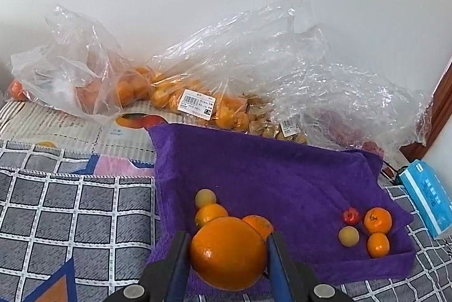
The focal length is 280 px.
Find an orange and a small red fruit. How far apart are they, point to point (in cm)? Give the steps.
Orange: pixel (228, 253), depth ~ 10.2 cm
Small red fruit: pixel (350, 217), depth ~ 34.8 cm
Difference in the image plane ~ 17.2 cm
Depth difference = 34.8 - 10.2 = 24.6 cm
Total distance = sqrt(difference in the image plane**2 + depth difference**2) = sqrt(17.2**2 + 24.6**2) = 30.0 cm
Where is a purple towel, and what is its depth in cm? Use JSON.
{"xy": [303, 188], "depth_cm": 38.1}
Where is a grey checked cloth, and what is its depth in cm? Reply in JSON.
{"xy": [2, 226], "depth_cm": 20.0}
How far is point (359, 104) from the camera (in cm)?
41.2
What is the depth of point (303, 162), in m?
0.417
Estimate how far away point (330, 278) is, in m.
0.259
